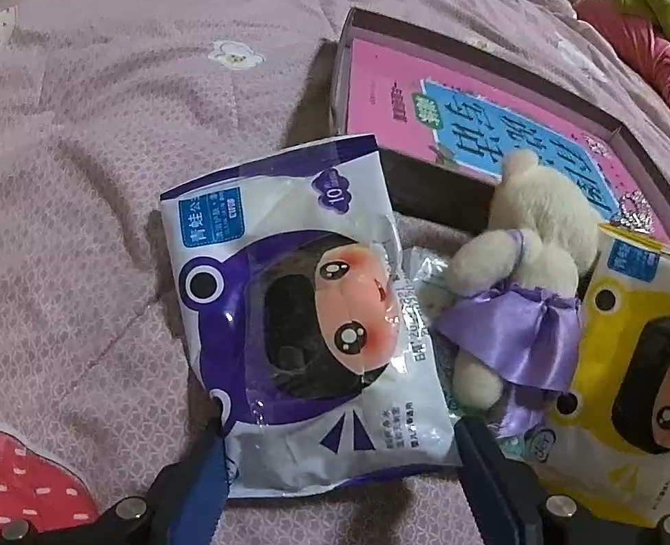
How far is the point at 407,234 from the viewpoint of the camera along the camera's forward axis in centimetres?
18.0

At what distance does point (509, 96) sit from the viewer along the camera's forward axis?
0.350 metres

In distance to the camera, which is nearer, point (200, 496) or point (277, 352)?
point (200, 496)

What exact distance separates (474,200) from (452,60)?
0.229m

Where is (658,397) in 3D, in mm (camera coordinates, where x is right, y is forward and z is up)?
(121, 119, -44)

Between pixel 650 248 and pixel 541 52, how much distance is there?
0.450 metres

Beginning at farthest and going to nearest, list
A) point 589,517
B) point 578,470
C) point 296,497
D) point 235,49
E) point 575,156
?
1. point 575,156
2. point 235,49
3. point 578,470
4. point 296,497
5. point 589,517

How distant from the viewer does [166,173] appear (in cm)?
16.3

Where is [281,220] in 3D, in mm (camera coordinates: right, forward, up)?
(-17, 130, 16)

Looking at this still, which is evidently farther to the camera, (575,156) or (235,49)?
(575,156)

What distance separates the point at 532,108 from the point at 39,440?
1.417ft

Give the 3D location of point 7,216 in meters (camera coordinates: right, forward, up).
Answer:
(-0.132, 0.132, 0.026)

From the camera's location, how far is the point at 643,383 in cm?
12.5

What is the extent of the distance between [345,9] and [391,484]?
1.322 ft

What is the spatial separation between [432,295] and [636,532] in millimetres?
99

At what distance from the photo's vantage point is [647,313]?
0.444ft

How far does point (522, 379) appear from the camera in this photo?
0.124 metres

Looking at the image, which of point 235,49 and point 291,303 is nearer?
point 291,303

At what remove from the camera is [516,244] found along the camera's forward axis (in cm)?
14.0

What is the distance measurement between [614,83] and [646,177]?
1.171 ft

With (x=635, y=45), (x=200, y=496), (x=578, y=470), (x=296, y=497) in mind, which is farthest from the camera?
(x=635, y=45)

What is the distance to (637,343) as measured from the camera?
0.133 metres

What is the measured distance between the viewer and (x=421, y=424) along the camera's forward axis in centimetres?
10.7
